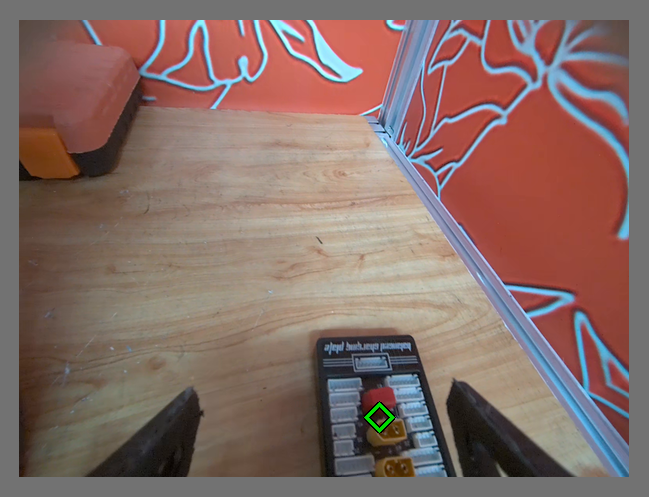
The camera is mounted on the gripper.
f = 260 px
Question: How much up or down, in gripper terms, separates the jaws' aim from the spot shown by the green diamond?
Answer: down: 0.057 m

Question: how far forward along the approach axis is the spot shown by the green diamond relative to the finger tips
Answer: approximately 0.030 m

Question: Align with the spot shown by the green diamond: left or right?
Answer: right

